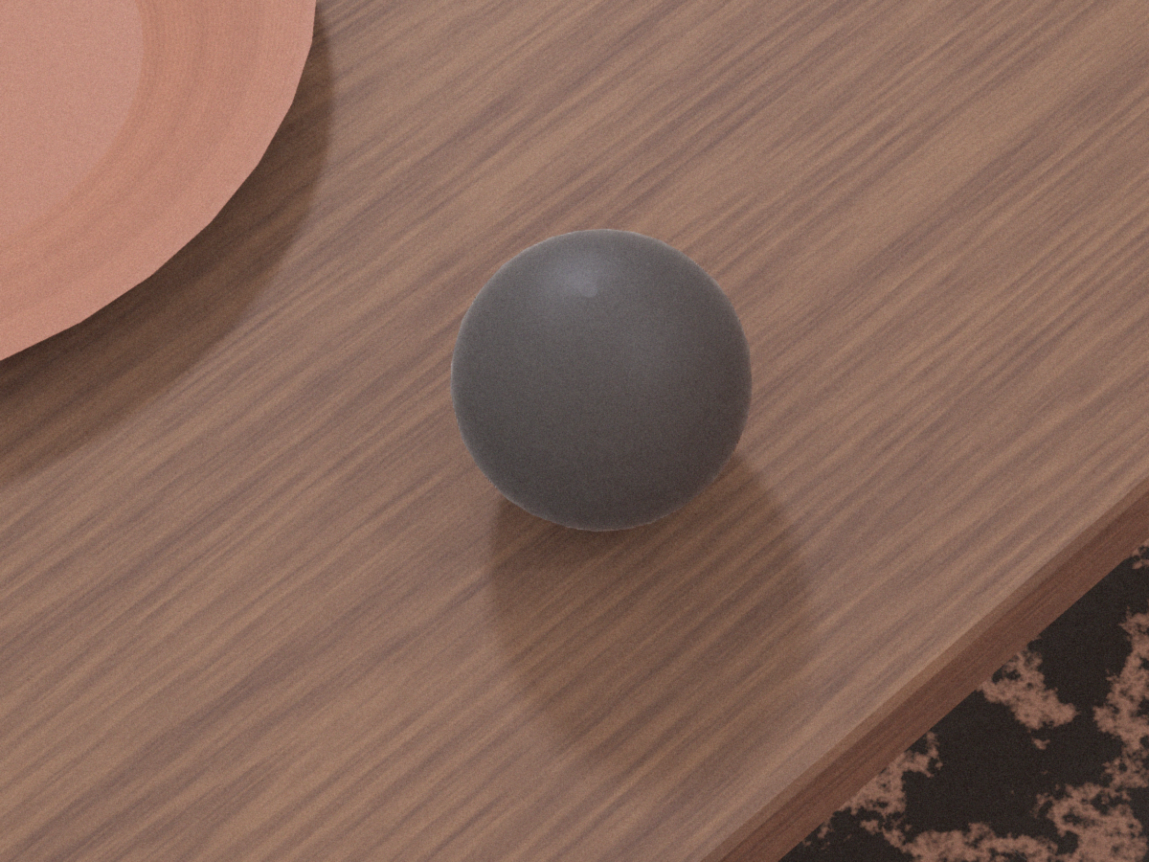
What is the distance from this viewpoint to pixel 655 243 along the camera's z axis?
547 millimetres

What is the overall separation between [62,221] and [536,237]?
0.390 ft

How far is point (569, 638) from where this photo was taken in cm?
56.1

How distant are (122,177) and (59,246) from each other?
0.085 feet

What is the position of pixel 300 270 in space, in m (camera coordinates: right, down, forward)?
(-0.068, -0.040, 0.624)

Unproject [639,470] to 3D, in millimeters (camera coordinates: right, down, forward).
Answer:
(14, 8, 532)

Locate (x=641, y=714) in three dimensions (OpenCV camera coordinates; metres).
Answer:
(0.014, 0.062, 0.549)

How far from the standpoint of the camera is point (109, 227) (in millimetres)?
620

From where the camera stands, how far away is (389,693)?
1.828ft

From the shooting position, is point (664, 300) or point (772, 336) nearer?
point (664, 300)

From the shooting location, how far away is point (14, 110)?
2.149 feet

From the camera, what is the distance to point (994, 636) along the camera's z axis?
1.844 ft

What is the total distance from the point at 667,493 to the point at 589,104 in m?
0.14

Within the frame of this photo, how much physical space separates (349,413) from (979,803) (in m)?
0.66

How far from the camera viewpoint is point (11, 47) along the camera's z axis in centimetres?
66.7

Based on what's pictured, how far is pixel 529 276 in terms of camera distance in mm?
538

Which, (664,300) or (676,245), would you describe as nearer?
(664,300)

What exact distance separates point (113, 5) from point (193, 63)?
1.48 inches

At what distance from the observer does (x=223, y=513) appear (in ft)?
1.92
